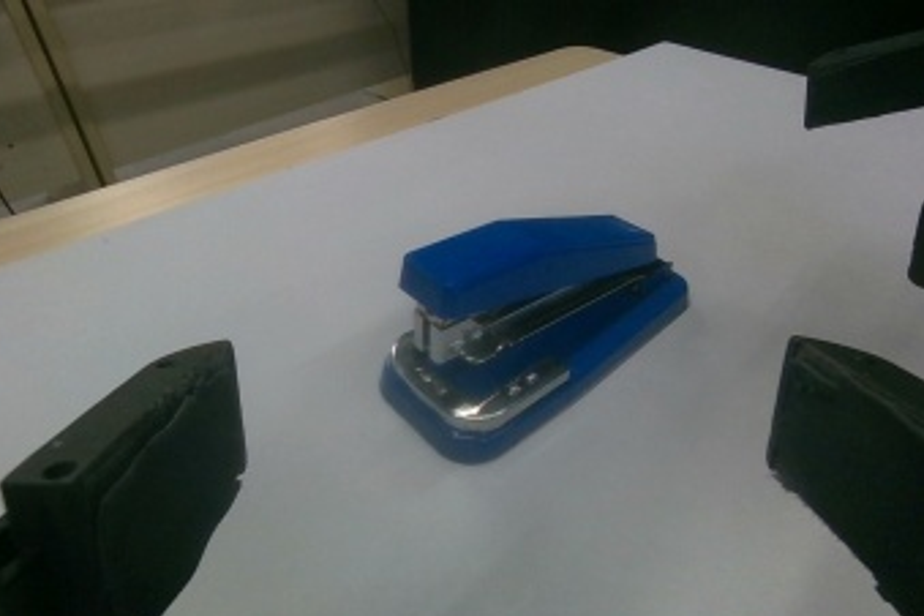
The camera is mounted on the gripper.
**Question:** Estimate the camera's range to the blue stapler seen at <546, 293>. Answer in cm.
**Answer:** Approx. 20.0 centimetres.

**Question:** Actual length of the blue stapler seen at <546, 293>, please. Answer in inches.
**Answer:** Approx. 4.5 inches.

